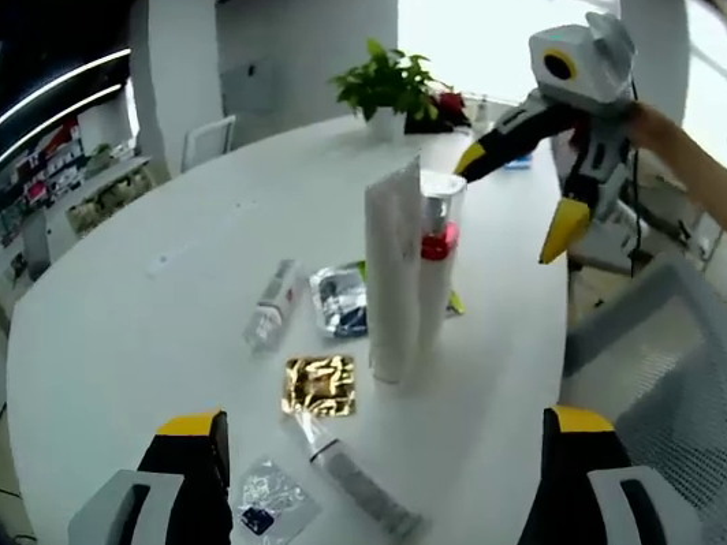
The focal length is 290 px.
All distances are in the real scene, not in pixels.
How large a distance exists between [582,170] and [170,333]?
17.35 inches

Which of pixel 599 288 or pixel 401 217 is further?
pixel 599 288

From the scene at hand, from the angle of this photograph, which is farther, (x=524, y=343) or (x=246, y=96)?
(x=246, y=96)

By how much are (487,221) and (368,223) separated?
411 mm

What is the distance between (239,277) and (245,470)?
0.256m

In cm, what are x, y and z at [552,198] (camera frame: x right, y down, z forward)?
(44.1, -18.1, 56.2)

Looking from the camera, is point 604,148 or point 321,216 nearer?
point 604,148

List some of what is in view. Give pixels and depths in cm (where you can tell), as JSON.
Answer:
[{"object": "gold foil packet", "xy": [320, 385], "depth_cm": 24.4}, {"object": "clear plastic bag", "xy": [258, 504]}, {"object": "tall white tube", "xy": [392, 268], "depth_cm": 13.8}, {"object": "red band", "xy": [433, 246]}, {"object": "white round table", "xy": [170, 309], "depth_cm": 32.9}, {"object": "silvery sachet", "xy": [342, 299], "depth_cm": 32.4}]

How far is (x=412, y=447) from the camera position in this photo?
0.194 meters

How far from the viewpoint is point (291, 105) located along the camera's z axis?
95.30 inches

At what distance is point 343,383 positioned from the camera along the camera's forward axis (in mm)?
245

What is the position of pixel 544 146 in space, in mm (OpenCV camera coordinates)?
(825, -598, 1059)

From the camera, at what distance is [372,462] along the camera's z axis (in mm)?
187

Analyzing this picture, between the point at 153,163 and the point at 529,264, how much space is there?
298.3 cm

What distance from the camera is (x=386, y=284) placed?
144mm

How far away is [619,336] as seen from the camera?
201 mm

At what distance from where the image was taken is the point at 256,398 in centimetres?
23.4

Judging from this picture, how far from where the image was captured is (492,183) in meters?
0.616
